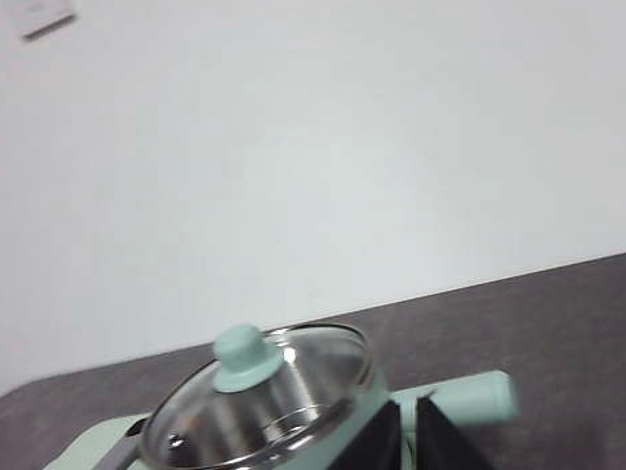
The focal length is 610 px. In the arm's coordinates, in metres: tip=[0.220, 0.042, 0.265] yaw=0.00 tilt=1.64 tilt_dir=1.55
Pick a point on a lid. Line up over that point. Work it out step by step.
Lid: pixel (259, 399)
Spot straight below the gripper: below the image
Offset right in the image ≈ -0.132 m
Offset up in the image ≈ 0.237 m
Image right, in the arm's axes = (cos(yaw), sin(yaw)) = (cos(0.00), sin(0.00)) = (1.000, 0.000)
Image up, in the arm's axes = (-sin(yaw), cos(yaw)) = (0.000, 1.000)
Move = offset right · image right + offset up · image up = -0.132 · (1.000, 0.000) + 0.237 · (0.000, 1.000) = (-0.132, 0.237) m
New position = tip + move = (0.220, 0.042) + (-0.132, 0.237) = (0.088, 0.279) m
Distance to move = √((-0.132)² + 0.237²) = 0.271 m
Already lined up (within 0.02 m)? 0.271 ≥ 0.02, so no
